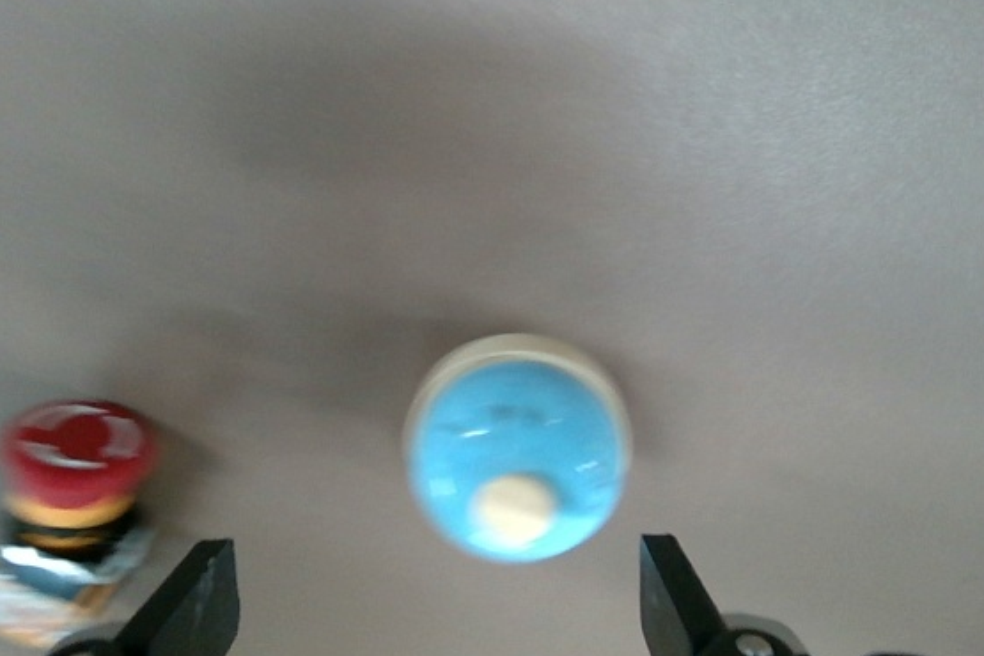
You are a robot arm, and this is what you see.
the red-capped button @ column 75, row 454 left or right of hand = left
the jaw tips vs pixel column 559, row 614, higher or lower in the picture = higher
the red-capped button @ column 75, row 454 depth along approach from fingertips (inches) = 1.4
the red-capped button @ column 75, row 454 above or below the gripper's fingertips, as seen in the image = above
